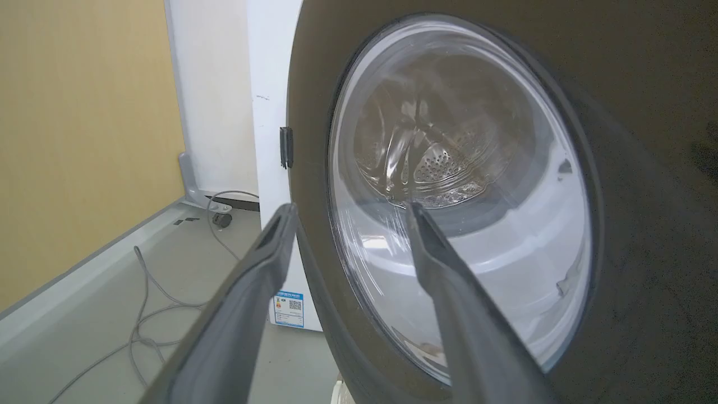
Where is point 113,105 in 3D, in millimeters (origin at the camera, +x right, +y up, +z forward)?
(-669, 254, 727)

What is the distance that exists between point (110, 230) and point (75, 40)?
510 millimetres

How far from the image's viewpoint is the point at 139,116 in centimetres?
81.3

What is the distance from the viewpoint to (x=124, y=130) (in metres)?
0.774

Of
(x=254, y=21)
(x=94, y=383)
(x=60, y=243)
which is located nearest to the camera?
(x=254, y=21)

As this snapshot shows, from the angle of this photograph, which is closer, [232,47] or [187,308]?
[187,308]

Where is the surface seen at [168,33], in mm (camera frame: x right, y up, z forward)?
(-607, 529, 854)

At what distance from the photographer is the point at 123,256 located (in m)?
0.854

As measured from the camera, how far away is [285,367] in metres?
0.583

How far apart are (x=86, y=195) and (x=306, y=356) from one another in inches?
28.06

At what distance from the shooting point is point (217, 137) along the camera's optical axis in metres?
1.027

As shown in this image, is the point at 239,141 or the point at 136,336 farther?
the point at 239,141

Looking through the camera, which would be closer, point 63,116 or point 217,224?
point 63,116

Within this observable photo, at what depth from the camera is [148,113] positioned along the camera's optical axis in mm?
840

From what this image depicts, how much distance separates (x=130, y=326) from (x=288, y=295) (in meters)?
0.421

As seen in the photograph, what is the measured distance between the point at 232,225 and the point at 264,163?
2.314 feet

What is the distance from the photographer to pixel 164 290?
2.470 feet

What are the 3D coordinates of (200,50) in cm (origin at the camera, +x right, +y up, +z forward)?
(-51.4, 48.8, 88.8)

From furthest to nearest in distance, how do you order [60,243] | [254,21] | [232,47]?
1. [232,47]
2. [60,243]
3. [254,21]

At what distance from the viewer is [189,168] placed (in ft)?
3.444

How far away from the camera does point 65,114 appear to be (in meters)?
0.620

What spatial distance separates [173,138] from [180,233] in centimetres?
34.6

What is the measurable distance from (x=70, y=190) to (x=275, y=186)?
615 mm
